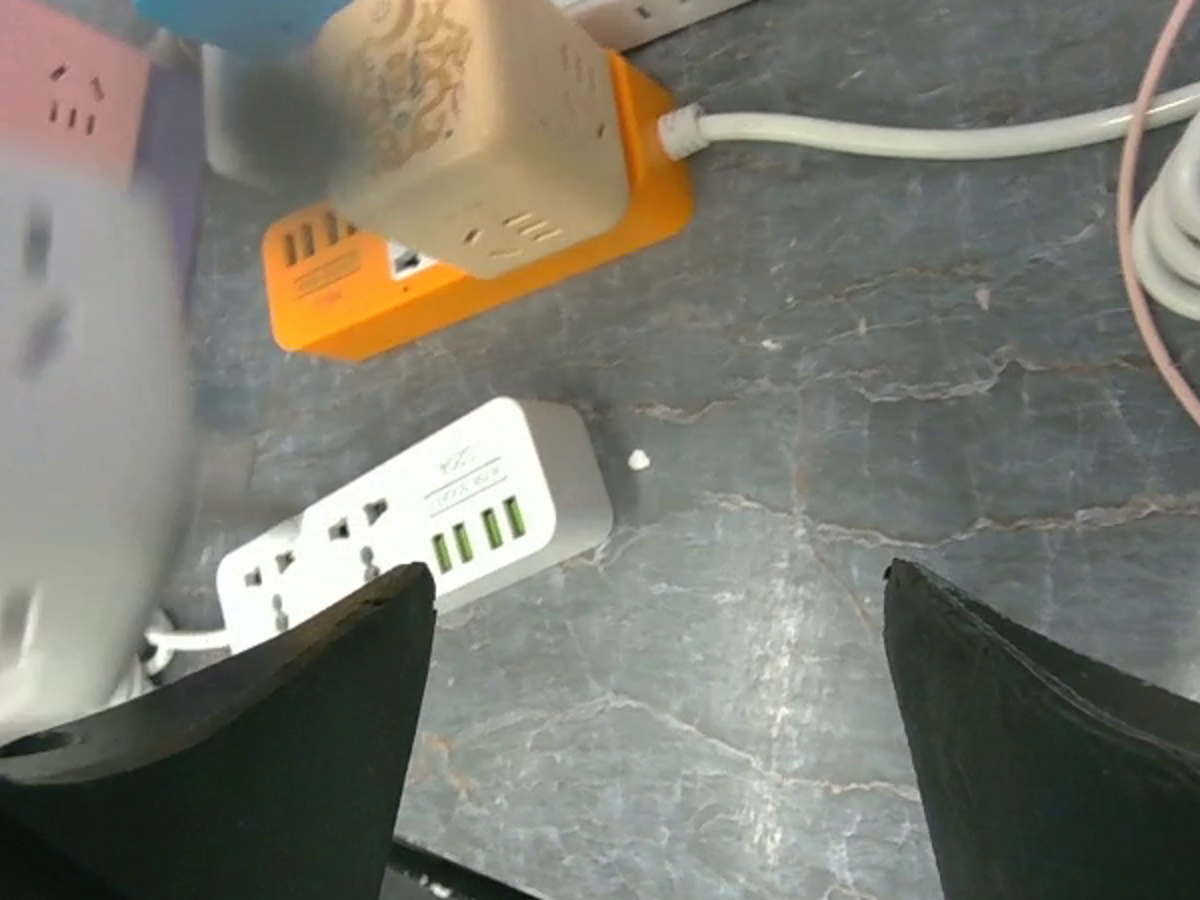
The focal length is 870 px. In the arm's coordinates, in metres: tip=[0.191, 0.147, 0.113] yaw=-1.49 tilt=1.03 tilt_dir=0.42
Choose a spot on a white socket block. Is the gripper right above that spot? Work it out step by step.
White socket block: at (485, 505)
Where the gripper would land: (847, 563)
Offset right in the image ≈ -0.102 m
Offset up in the image ≈ 0.017 m
Image right, in the arm's axes = (cos(yaw), sin(yaw)) = (cos(-1.49), sin(-1.49)) = (0.081, -0.997)
Image up, in the arm's axes = (-sin(yaw), cos(yaw)) = (0.997, 0.081)
Move = offset right × image right + offset up × image up = -0.102 × (0.081, -0.997) + 0.017 × (0.997, 0.081) = (0.009, 0.103) m
Goal = tip + move = (0.191, 0.147) + (0.009, 0.103) = (0.200, 0.250) m
Distance to move = √(0.009² + 0.103²) = 0.103 m
Lined up (within 0.02 m)? 0.103 ≥ 0.02, so no
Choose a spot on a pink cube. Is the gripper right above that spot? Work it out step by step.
Pink cube: at (19, 81)
Where the gripper would land: (847, 563)
Offset right in the image ≈ -0.281 m
Offset up in the image ≈ 0.175 m
Image right, in the arm's axes = (cos(yaw), sin(yaw)) = (cos(-1.49), sin(-1.49)) = (0.081, -0.997)
Image up, in the arm's axes = (-sin(yaw), cos(yaw)) = (0.997, 0.081)
Move = offset right × image right + offset up × image up = -0.281 × (0.081, -0.997) + 0.175 × (0.997, 0.081) = (0.152, 0.294) m
Goal = tip + move = (0.191, 0.147) + (0.152, 0.294) = (0.343, 0.441) m
Distance to move = √(0.152² + 0.294²) = 0.331 m
Lined up (within 0.02 m)? 0.331 ≥ 0.02, so no
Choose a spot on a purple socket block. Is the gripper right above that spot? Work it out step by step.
Purple socket block: at (173, 121)
Where the gripper would land: (847, 563)
Offset right in the image ≈ -0.284 m
Offset up in the image ≈ 0.187 m
Image right, in the arm's axes = (cos(yaw), sin(yaw)) = (cos(-1.49), sin(-1.49)) = (0.081, -0.997)
Image up, in the arm's axes = (-sin(yaw), cos(yaw)) = (0.997, 0.081)
Move = offset right × image right + offset up × image up = -0.284 × (0.081, -0.997) + 0.187 × (0.997, 0.081) = (0.163, 0.298) m
Goal = tip + move = (0.191, 0.147) + (0.163, 0.298) = (0.354, 0.445) m
Distance to move = √(0.163² + 0.298²) = 0.340 m
Lined up (within 0.02 m)? 0.340 ≥ 0.02, so no
